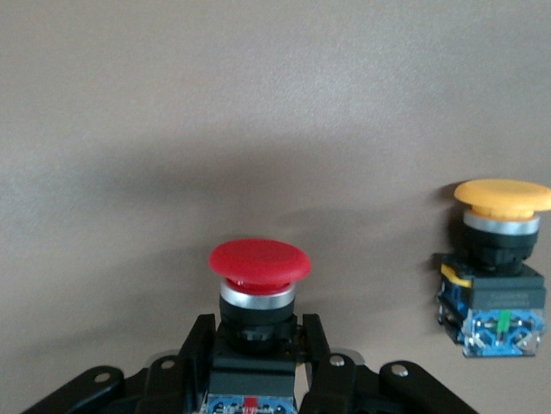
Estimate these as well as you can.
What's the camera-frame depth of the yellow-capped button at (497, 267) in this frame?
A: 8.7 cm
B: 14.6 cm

B

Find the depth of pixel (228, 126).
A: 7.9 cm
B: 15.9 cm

B

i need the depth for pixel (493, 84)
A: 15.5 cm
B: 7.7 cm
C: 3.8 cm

A

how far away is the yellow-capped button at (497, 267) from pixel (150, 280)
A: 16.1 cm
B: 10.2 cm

A

